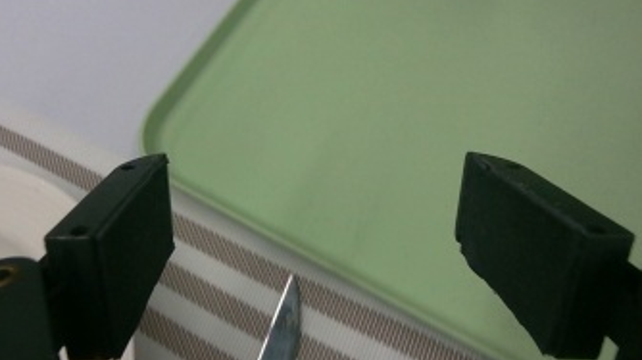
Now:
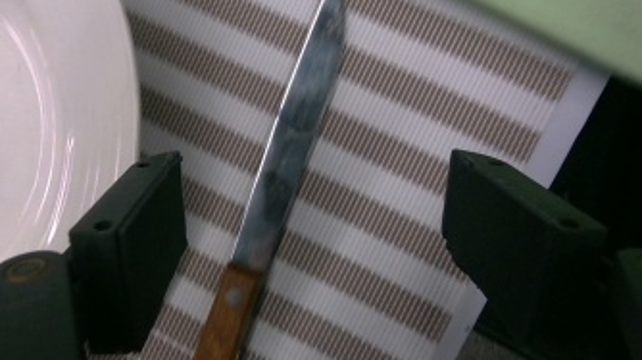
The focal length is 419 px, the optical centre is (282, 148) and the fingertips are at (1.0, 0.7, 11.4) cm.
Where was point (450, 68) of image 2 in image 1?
[384, 355]
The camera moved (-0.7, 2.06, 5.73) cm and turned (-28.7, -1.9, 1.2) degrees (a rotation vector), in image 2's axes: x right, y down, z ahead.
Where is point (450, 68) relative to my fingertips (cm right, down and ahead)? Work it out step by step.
Same point in image 1: (384, 355)
Lens distortion: small
With the camera's turn undone = (384, 355) rotated by (28.7, 1.9, -1.2) degrees = (390, 129)
Parallax in y = 129 - 68 = 61 px
Pixels from centre = 129 - 148 = -19 px
Depth = (focal length * move down - pixels from centre * move ahead) / parallax = (419 * 2.06 - (-19) * 5.73) / 61 = (863.14 - (-108.87)) / 61 = 972.01 / 61 = 15.9 cm
Right of the camera = (x - centre x) * depth / focal length = (450 - 282) * 15.9 / 419 = 6.4 cm
Down from the camera = (y - centre y) * depth / focal length = (68 - 148) * 15.9 / 419 = -3.0 cm
Offset = (right, down, depth) - fingertips = (6.4, -3.0, 15.9) - (1.0, 0.7, 11.4) = (5.4, -3.7, 4.5) cm
Between the fingers? no
